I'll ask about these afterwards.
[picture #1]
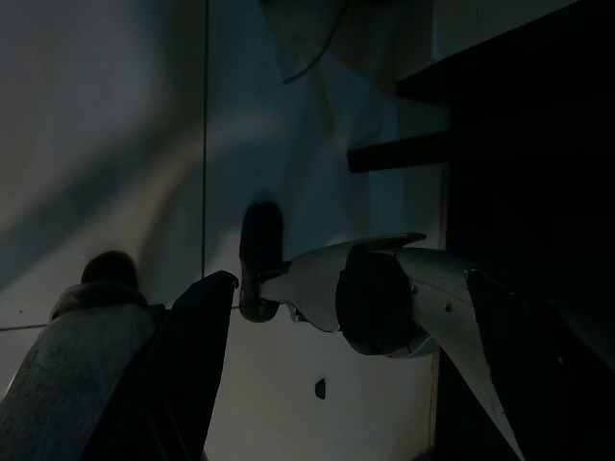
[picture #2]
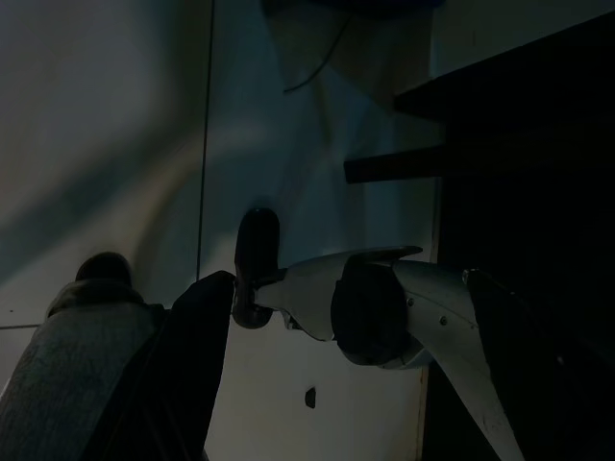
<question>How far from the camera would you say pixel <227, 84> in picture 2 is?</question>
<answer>It's roughly 0.575 m from the lens.</answer>
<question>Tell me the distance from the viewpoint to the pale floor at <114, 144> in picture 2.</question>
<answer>I'd estimate 0.522 m.</answer>
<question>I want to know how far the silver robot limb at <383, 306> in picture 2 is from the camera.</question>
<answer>It's 0.283 m away.</answer>
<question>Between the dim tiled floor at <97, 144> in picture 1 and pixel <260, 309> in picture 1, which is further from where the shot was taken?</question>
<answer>Pixel <260, 309> in picture 1, by depth.</answer>
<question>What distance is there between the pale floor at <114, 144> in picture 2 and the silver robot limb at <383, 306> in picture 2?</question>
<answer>Around 0.430 m, point to point.</answer>
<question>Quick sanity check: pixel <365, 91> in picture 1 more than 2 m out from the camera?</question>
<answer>No.</answer>
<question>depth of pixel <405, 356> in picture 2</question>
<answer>About 0.302 m.</answer>
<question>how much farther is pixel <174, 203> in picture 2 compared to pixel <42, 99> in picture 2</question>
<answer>Something like 0.090 m.</answer>
